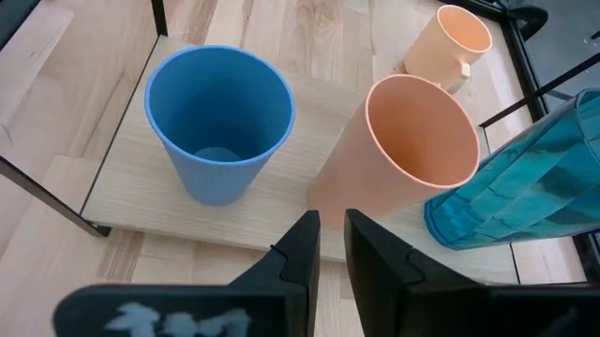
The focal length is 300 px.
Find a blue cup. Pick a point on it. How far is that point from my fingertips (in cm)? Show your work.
Where the fingertips would meet: at (330, 221), depth ≈ 10.9 cm
Blue cup: at (219, 102), depth ≈ 22.0 cm
Ahead = object depth - fingertip depth = 22.0 - 10.9 = 11.1 cm
Right of the fingertips ≈ -6.9 cm
Down from the fingertips ≈ -6.8 cm
Distance = √(ahead² + right² + down²) = √(11.1² + (-6.9)² + (-6.8)²) = 14.7 cm
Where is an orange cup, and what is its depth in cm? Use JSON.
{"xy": [405, 154], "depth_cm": 23.0}
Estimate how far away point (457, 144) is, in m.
0.192
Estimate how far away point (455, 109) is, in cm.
19.2
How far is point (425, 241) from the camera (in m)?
0.291
